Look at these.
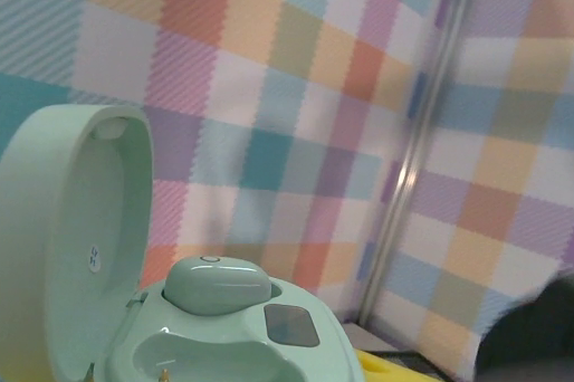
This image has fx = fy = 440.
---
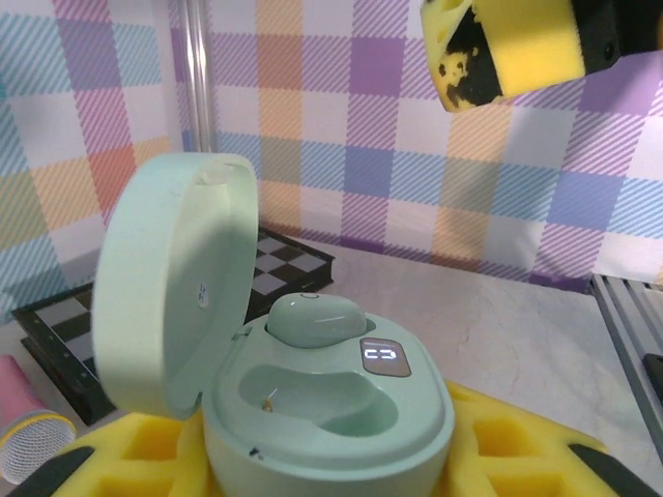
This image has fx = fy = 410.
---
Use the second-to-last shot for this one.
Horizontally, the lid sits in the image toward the left.
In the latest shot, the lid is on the left.
